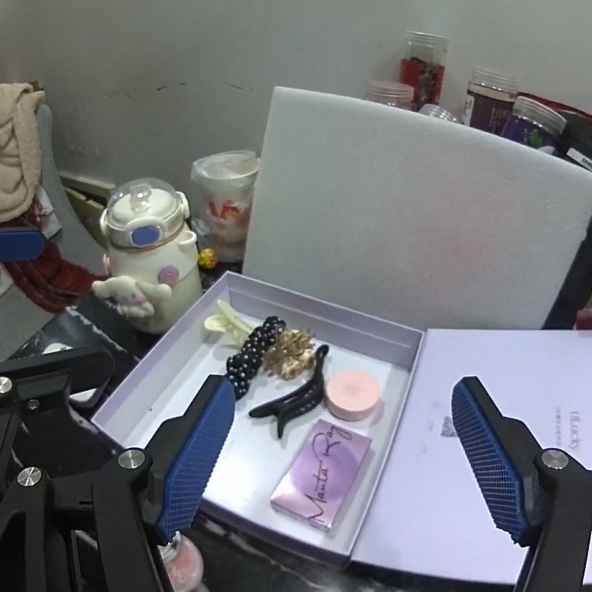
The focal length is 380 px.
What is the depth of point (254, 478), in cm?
28.0
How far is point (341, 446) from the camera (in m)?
0.295
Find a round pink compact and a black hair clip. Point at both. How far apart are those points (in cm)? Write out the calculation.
Round pink compact: at (352, 391), depth ≈ 33.6 cm
Black hair clip: at (304, 399), depth ≈ 32.5 cm
Gap across the image ≈ 4.3 cm
Depth gap = 33.6 - 32.5 = 1.1 cm
Total distance = sqrt(gap across the image^2 + depth gap^2) = sqrt(4.3^2 + 1.1^2) = 4.4 cm
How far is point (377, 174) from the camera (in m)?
0.350
